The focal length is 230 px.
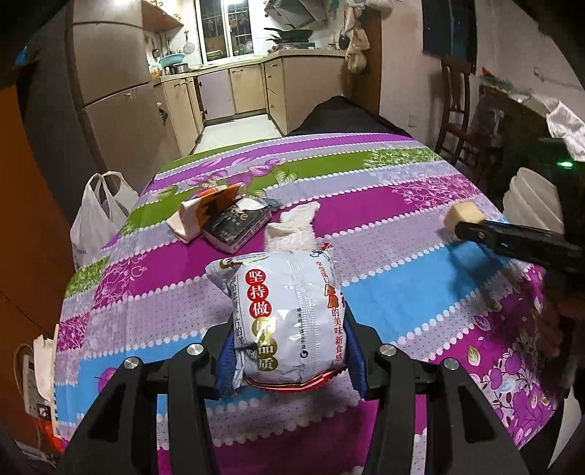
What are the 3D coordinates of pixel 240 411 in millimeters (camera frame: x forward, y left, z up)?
(116, 34, -107)

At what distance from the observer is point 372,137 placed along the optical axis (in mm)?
405

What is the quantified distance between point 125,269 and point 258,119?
8.978 ft

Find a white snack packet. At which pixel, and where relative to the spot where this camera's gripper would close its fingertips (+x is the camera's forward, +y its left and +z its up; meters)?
(285, 314), offset (-0.046, 0.002, 0.009)

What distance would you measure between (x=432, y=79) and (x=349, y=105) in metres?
0.711

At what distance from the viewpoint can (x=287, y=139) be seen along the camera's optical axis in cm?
40.6

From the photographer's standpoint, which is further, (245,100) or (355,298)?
(245,100)

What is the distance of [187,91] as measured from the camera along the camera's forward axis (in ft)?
5.047

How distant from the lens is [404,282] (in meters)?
0.175

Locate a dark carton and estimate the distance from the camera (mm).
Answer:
(238, 225), 210 mm

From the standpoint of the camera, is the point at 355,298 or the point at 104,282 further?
the point at 104,282

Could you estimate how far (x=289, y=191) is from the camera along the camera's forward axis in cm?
27.5

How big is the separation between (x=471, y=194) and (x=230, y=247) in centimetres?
35.6

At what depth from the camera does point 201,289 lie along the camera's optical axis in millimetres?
184

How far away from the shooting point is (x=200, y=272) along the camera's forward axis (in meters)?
0.197

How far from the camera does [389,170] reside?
30.8 cm

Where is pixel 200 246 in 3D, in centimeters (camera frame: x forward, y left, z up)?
(22.0, 9.5, 0.1)

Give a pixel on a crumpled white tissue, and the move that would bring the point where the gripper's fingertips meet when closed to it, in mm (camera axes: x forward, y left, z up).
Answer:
(293, 228), offset (48, -1, 50)

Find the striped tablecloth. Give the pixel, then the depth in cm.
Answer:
(384, 219), 23.0 cm

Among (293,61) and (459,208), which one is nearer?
(459,208)

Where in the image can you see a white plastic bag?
(99, 216)

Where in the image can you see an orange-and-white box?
(199, 216)

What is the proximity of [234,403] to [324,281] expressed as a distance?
0.106 metres
